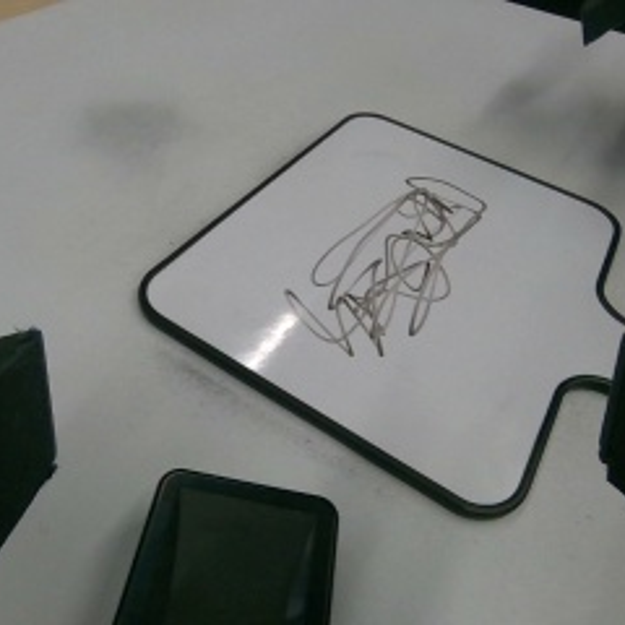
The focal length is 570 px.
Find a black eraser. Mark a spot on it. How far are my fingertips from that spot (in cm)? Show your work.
Where the fingertips would meet: pixel (324, 350), depth ~ 11.4 cm
Black eraser: pixel (230, 548), depth ~ 13.9 cm
Forward = object depth - fingertip depth = 13.9 - 11.4 = 2.5 cm
Right of the fingertips ~ -2.1 cm
Down from the fingertips ~ 5.1 cm
Total distance = sqrt(forward**2 + right**2 + down**2) = sqrt(2.5**2 + (-2.1)**2 + 5.1**2) = 6.1 cm
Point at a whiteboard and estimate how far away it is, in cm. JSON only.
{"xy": [509, 365], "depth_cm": 22.0}
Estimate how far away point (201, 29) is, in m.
0.410
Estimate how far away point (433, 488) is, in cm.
18.2
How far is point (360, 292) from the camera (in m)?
0.239
